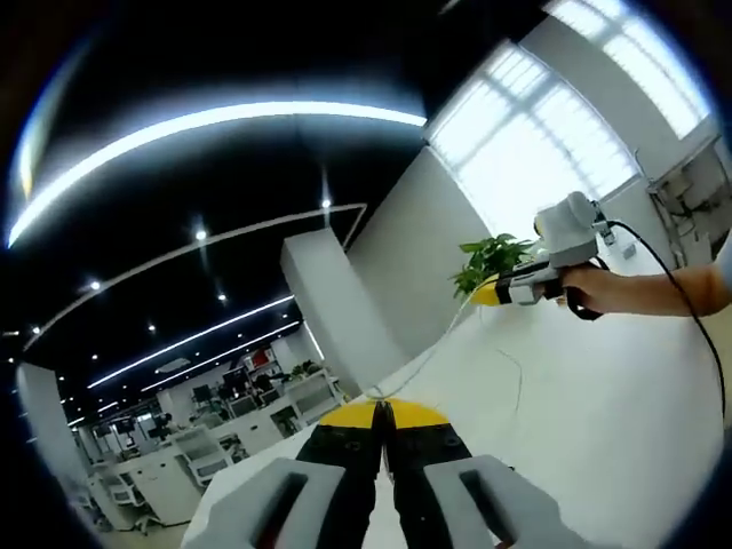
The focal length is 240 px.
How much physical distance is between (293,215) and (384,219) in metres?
1.314

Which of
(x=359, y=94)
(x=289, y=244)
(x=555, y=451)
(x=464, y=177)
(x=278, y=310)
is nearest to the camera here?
(x=555, y=451)

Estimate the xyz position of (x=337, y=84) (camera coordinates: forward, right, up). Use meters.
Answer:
(1.427, -0.326, 1.671)

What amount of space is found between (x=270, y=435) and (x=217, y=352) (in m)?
3.754

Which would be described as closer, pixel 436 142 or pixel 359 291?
pixel 436 142

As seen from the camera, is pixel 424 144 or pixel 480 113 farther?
pixel 424 144

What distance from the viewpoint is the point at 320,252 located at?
3.017 m

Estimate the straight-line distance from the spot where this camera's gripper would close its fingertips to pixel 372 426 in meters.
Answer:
0.041

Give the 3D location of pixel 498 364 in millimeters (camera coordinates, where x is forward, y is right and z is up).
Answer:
(554, 314, -197)

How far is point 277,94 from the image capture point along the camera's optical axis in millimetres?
1267

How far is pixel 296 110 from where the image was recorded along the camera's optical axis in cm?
124.9

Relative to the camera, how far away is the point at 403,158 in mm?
2730

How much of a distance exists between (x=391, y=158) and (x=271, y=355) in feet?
13.922

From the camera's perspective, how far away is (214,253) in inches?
102.24

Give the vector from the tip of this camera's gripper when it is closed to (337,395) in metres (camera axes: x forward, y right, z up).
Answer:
(1.887, -0.356, -0.908)

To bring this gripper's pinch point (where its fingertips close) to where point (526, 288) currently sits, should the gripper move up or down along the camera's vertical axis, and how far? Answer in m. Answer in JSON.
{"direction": "up", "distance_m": 0.050}

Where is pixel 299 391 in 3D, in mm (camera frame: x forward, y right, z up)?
(1882, -681, -891)

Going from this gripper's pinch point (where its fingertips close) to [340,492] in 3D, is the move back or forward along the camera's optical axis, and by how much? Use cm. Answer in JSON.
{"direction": "back", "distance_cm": 7.6}

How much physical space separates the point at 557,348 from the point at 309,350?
4.714 meters

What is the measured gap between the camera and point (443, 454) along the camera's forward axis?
0.206ft

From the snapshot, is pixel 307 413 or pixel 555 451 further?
pixel 307 413

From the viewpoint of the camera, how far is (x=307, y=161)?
2.164 m

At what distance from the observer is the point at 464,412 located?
1.378ft

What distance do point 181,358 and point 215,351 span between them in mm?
955

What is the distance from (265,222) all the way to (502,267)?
255.9 cm

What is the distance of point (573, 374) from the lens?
29.1 cm

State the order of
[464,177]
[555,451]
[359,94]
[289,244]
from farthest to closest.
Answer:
[289,244], [464,177], [359,94], [555,451]
